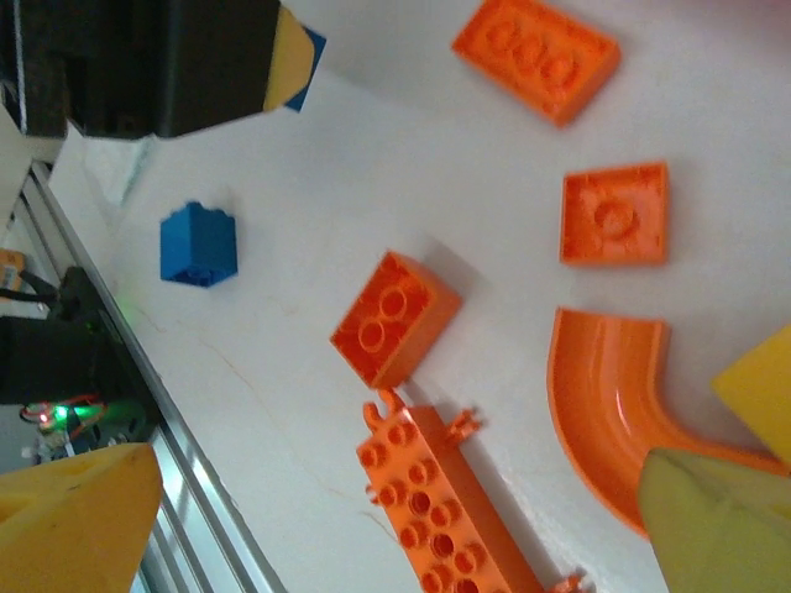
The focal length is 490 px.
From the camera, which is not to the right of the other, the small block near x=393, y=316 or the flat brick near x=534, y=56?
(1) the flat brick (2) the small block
2
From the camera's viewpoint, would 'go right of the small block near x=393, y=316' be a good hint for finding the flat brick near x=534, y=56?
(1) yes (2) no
1
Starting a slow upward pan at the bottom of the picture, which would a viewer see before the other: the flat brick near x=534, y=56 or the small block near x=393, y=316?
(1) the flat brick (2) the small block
2
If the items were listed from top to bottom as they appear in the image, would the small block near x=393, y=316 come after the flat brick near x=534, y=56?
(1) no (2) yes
2
